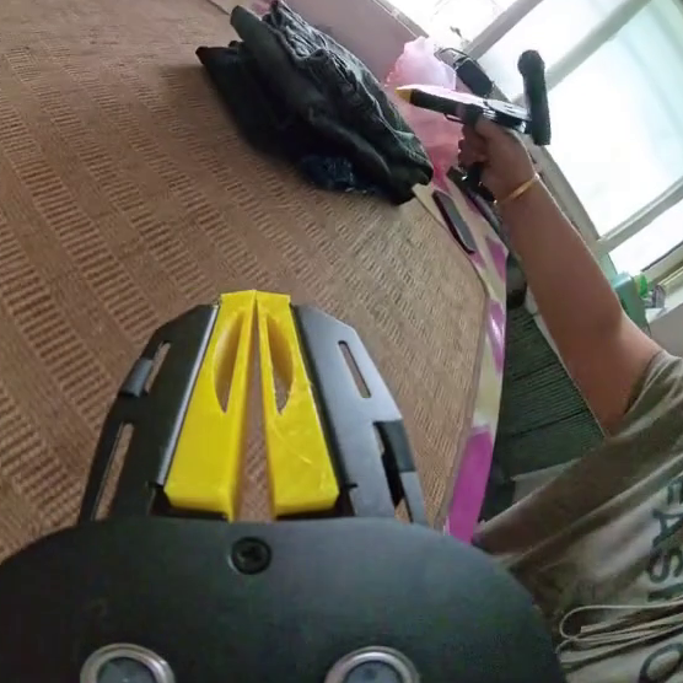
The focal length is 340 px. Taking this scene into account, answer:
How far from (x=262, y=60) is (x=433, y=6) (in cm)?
194.2

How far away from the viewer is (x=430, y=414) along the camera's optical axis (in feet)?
2.435

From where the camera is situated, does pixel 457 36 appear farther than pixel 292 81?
Yes

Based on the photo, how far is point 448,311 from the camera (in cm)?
101.6

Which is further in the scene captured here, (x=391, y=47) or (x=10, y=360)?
(x=391, y=47)

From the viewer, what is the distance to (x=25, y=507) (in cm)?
21.1

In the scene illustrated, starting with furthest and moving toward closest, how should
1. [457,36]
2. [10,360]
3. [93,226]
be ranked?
[457,36], [93,226], [10,360]

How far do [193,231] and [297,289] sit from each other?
20.6 centimetres

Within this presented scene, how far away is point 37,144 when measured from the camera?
0.315m

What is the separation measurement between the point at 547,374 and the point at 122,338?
2.783 m

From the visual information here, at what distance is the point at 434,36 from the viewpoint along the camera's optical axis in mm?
1674

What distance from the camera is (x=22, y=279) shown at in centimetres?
27.1

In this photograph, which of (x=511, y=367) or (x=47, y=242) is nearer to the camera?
(x=47, y=242)

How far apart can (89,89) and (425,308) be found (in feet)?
3.056

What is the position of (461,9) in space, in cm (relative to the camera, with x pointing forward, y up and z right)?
(152.0, 203.2, 93.0)

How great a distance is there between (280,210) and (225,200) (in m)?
0.131

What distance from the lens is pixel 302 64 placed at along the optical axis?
0.642m

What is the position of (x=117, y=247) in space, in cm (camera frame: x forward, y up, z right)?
(37.5, 11.9, -29.2)

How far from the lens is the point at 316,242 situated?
690 mm

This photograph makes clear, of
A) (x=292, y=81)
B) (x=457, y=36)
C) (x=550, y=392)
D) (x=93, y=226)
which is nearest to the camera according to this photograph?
(x=93, y=226)

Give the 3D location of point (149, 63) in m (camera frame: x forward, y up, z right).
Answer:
(0.549, 0.657, -0.425)

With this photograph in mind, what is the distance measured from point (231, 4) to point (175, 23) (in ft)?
2.402

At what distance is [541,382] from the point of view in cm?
248.3
